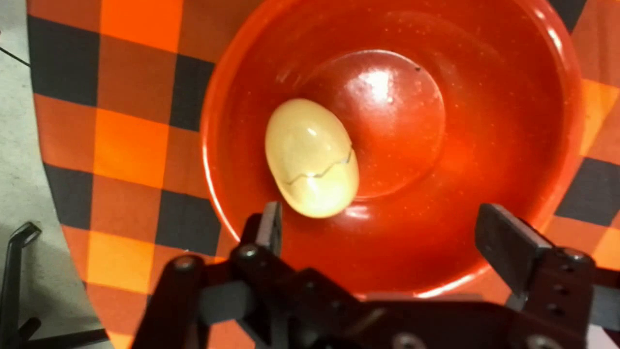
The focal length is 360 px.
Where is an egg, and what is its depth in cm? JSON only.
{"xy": [313, 158], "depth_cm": 17.0}
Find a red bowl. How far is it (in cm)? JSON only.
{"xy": [494, 146], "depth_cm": 19.0}
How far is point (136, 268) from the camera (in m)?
0.241
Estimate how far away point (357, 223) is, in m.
0.219
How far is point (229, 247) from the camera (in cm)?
23.7
